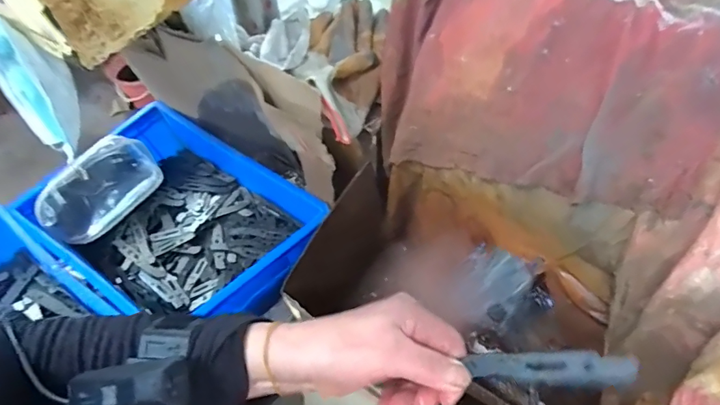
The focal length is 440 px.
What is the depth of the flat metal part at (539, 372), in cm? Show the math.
Edges: (463, 364), (638, 371)
True size ≈ 10.9 cm
Apparent size = √((638 − 463)² + (371 − 364)²) = 175 px
Depth = focal length × true size ÷ apparent size = 440 × 10.9 ÷ 175 = 27.4 cm
